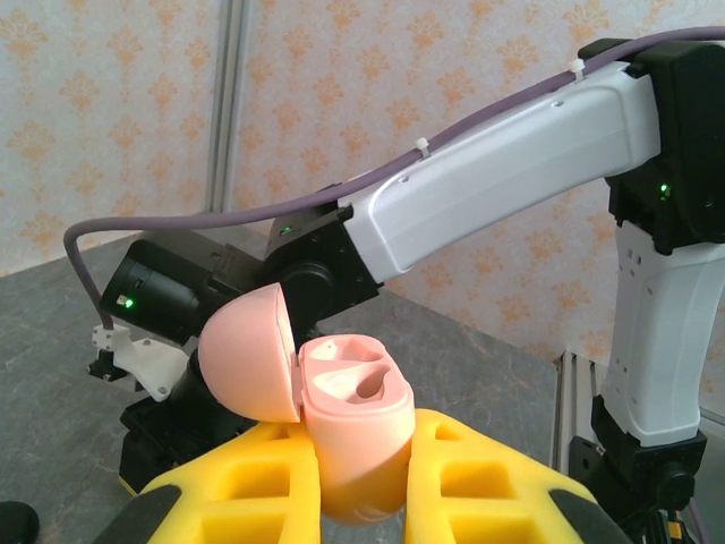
The pink charging case at (360, 423) closer than point (401, 319)? yes
How do point (244, 235) and point (278, 230) compare, which is closer to the camera? point (278, 230)
Which is farther from the spot the photo was taken from, point (47, 219) or point (215, 94)? point (215, 94)
Are the camera and point (293, 390) separated by more than 5 cm? yes
